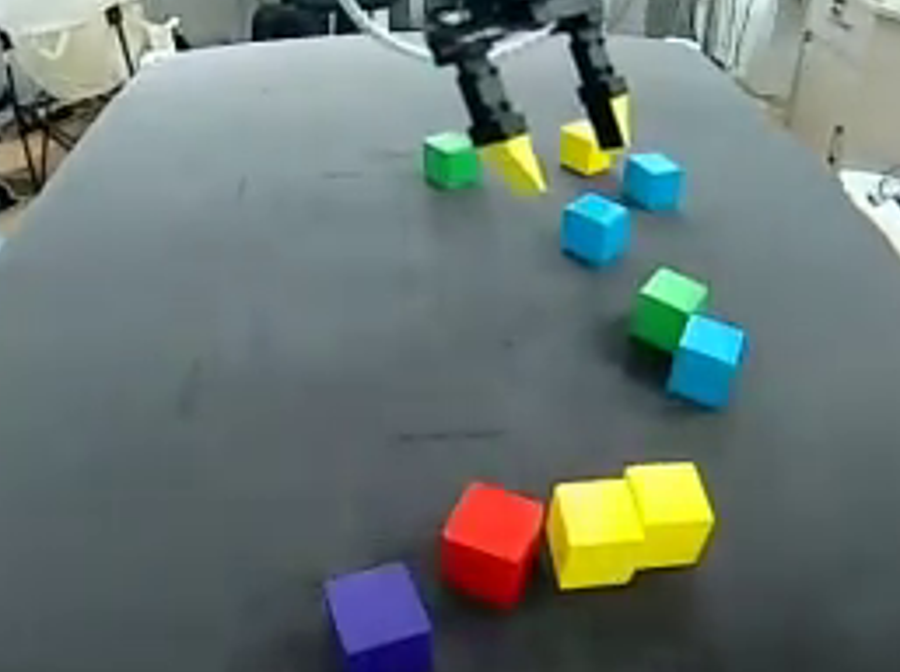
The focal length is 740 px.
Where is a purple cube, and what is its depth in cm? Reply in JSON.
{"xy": [379, 617], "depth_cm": 24.6}
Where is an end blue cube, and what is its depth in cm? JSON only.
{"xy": [653, 173], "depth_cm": 45.9}
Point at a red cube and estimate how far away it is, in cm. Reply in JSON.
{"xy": [488, 547], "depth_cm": 26.3}
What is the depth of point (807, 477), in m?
0.311
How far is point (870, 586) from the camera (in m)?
0.267
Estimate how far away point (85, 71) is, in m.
1.854
